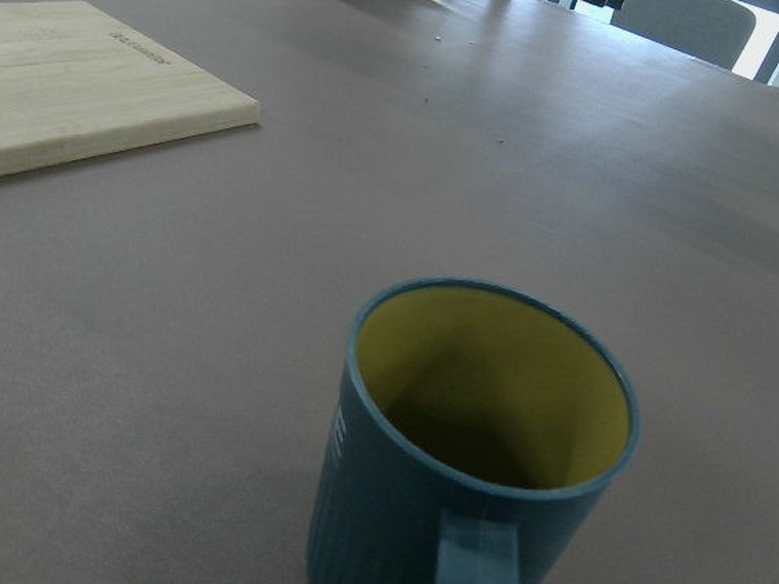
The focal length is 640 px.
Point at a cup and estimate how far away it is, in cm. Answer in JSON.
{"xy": [485, 425], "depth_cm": 22.8}
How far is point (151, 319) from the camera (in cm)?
29.8
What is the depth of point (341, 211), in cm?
42.0
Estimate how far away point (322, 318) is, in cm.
32.8
